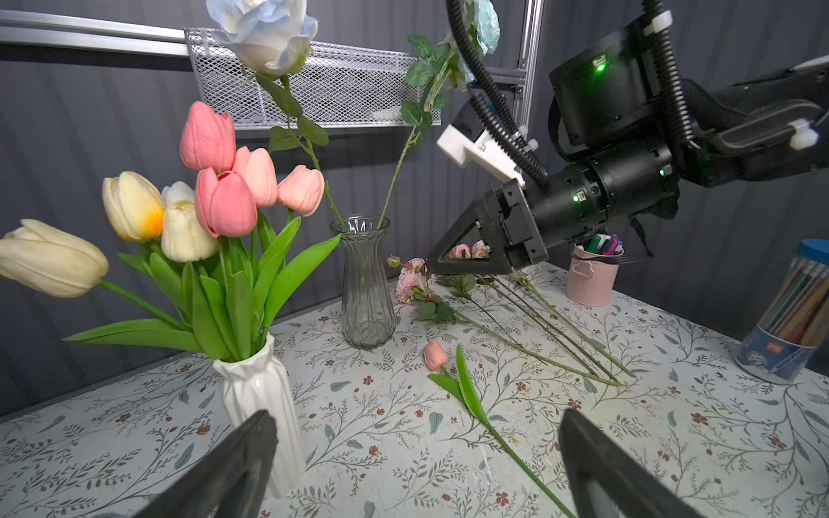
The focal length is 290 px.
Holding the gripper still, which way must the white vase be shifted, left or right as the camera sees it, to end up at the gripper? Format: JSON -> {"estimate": "right"}
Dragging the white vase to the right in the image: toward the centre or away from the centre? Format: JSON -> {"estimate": "toward the centre"}
